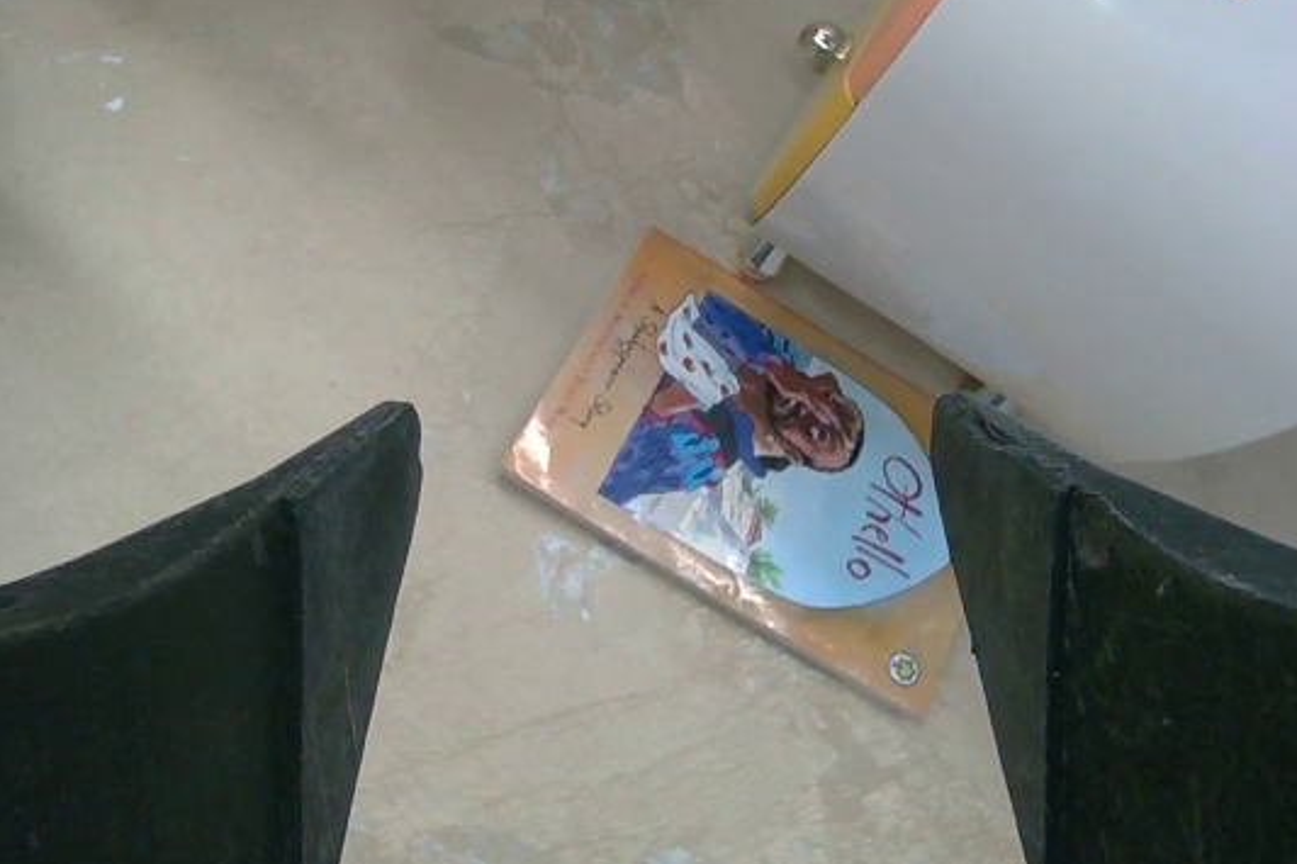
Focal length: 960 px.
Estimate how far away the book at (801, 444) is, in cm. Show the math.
Real size ~ 12.8 cm
Endpoints: (708, 597), (857, 355)
Apparent size = sqrt((857 - 708)**2 + (597 - 355)**2) = 284 px
Depth = focal length * real size / apparent size = 960 * 12.8 / 284 = 43.3 cm
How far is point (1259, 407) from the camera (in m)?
0.284
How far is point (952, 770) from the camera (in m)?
0.388
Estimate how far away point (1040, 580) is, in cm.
10.4
